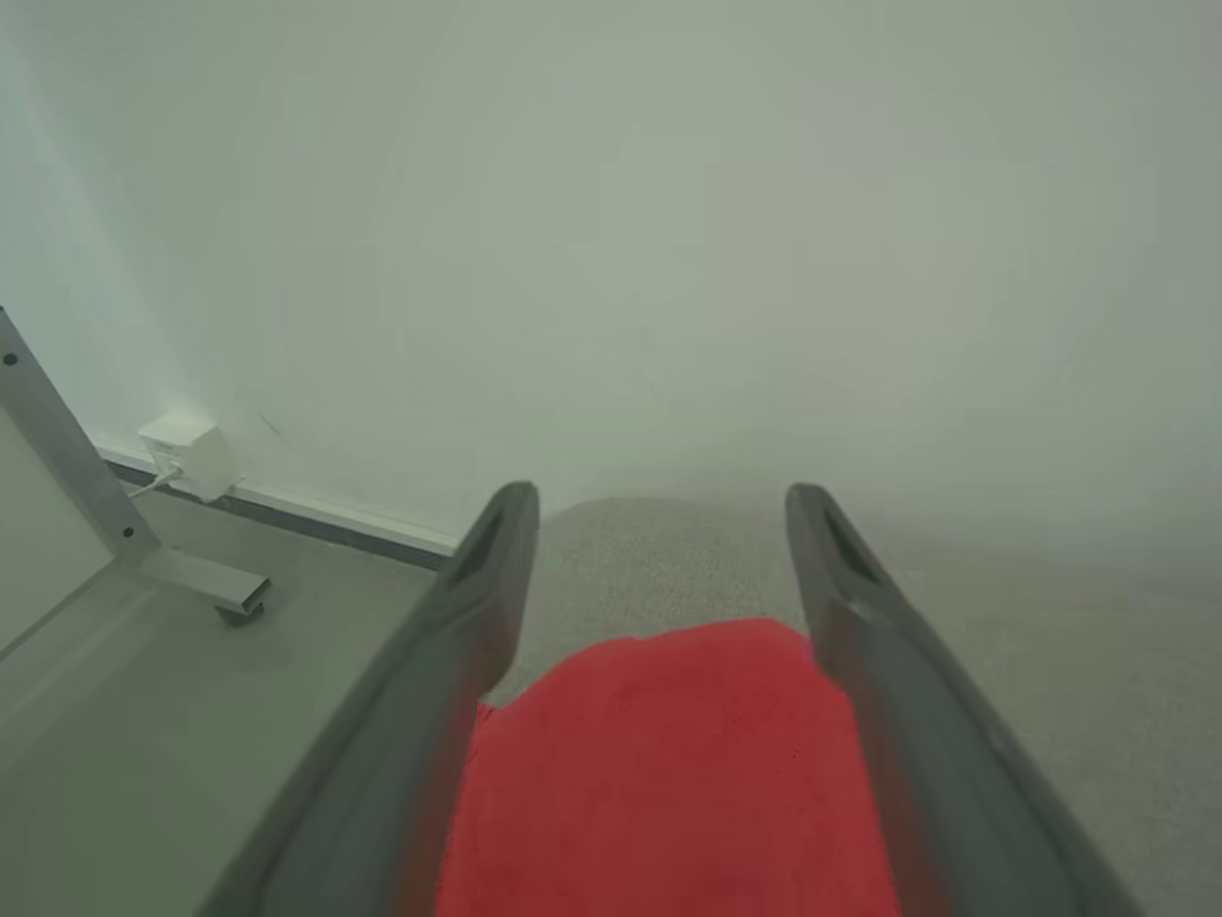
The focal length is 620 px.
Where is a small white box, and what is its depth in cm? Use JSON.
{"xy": [185, 441], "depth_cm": 70.8}
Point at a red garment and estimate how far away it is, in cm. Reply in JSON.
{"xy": [666, 794], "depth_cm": 19.9}
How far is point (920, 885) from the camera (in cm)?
6.2
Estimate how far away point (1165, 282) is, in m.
0.341
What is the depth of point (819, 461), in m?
0.478
